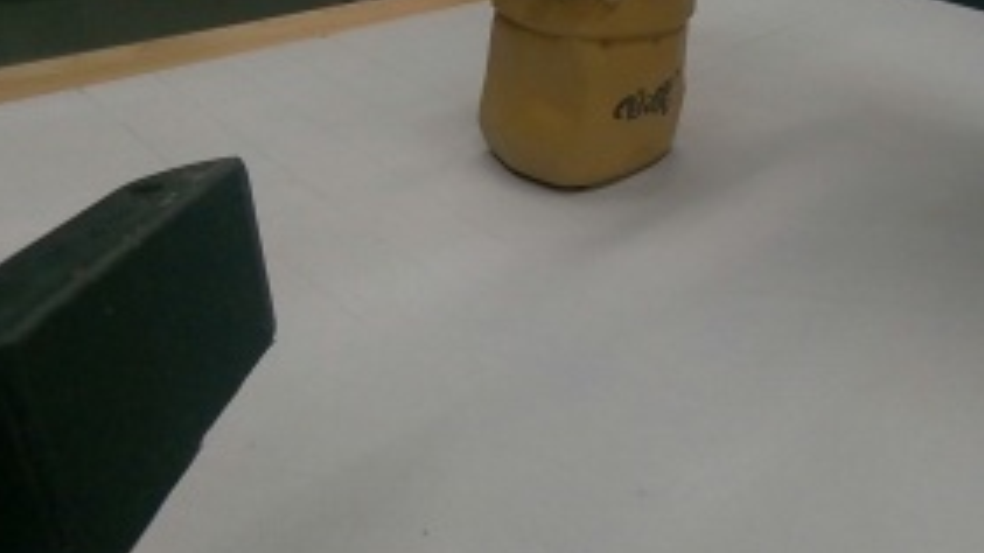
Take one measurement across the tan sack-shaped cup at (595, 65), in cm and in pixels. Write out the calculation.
Actual span ≈ 7.3 cm
Edges: (488, 56), (680, 73)
Span in pixels = √((680 - 488)² + (73 - 56)²) = 193 px
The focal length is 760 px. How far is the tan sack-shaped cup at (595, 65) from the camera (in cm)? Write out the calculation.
Distance from the camera = focal length · actual span / span in pixels = 760 · 7.3 / 193 = 28.7 cm
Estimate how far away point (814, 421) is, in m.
0.203
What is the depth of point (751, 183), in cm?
31.1
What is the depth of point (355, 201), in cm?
27.8
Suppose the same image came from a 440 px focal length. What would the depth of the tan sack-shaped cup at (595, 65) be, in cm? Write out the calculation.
Distance from the camera = focal length · actual span / span in pixels = 440 · 7.3 / 193 = 16.6 cm
